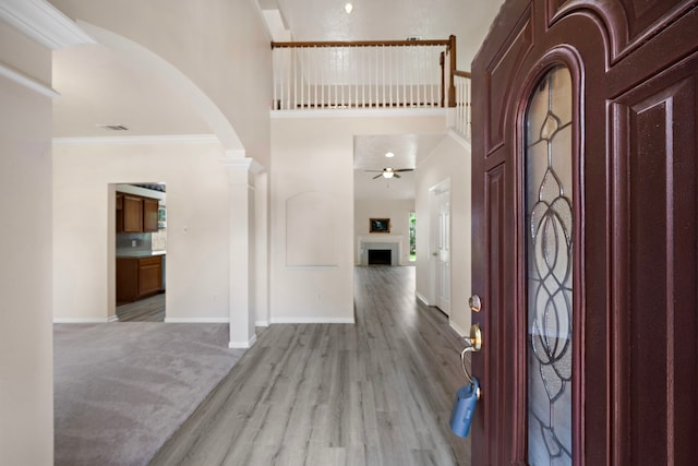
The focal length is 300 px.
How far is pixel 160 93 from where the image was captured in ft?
10.4

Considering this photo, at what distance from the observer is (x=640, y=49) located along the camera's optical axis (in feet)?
1.58

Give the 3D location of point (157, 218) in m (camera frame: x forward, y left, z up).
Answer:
(6.79, 4.30, 0.32)

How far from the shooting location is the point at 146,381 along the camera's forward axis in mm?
2709

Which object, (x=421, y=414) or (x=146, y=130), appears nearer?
(x=421, y=414)

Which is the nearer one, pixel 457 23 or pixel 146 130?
pixel 146 130

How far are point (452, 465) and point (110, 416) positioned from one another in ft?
7.74

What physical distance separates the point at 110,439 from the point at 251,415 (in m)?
0.86

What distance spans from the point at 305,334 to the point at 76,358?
2.46m

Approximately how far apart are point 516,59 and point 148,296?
24.2 feet

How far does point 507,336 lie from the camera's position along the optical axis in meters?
0.93

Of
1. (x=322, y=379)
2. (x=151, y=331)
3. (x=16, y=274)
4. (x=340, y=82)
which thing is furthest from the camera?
(x=340, y=82)

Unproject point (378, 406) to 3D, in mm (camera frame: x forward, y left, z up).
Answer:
(2303, -228, -1321)

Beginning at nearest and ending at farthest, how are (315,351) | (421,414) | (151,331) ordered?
(421,414), (315,351), (151,331)

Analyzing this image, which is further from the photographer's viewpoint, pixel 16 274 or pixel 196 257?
pixel 196 257

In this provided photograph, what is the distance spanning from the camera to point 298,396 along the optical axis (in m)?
2.44

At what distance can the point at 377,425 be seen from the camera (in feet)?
6.83

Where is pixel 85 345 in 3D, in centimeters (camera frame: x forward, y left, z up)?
(362, 316, -135)

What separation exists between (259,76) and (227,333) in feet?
11.2

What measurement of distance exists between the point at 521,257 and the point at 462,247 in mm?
3123

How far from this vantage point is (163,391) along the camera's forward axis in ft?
8.31

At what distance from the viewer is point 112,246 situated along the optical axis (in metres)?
4.66

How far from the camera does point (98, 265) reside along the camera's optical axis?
15.0 feet
